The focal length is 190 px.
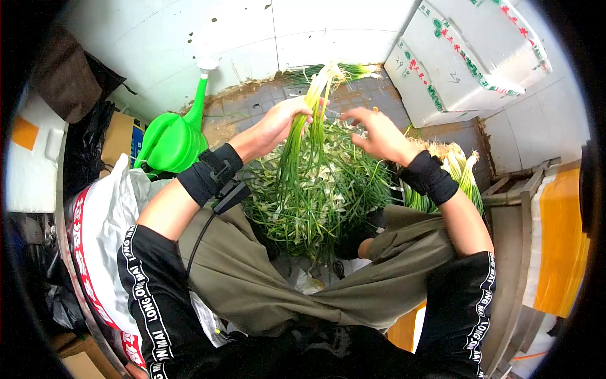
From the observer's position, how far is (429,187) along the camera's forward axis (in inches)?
10.34

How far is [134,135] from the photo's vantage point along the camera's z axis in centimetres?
55.9

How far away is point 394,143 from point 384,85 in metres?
0.791

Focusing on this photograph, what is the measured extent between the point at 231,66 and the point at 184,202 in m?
0.687

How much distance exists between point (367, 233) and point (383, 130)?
54.5cm

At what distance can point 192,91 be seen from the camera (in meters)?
0.678

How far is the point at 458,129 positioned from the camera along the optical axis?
2.770 ft

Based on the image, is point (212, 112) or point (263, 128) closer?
point (263, 128)

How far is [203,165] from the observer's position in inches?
9.75

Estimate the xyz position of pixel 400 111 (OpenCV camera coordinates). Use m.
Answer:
(0.513, -0.398, 0.837)

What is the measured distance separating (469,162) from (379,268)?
0.537 metres

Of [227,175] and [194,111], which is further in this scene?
[194,111]

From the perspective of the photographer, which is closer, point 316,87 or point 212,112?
point 316,87

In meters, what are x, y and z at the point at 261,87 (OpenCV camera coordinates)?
(-0.191, -0.498, 0.838)

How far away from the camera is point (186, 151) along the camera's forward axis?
60.7cm

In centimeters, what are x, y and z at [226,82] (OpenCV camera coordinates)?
(-34.1, -48.9, 73.8)

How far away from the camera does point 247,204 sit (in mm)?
750

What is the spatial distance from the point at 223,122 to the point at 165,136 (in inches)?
12.65

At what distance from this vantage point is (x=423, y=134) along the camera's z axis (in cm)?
81.6

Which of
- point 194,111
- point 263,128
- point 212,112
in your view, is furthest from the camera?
point 212,112

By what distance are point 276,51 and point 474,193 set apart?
981 mm

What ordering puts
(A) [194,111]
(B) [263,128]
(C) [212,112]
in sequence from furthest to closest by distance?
(C) [212,112]
(A) [194,111]
(B) [263,128]

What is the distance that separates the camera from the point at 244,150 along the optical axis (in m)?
0.272
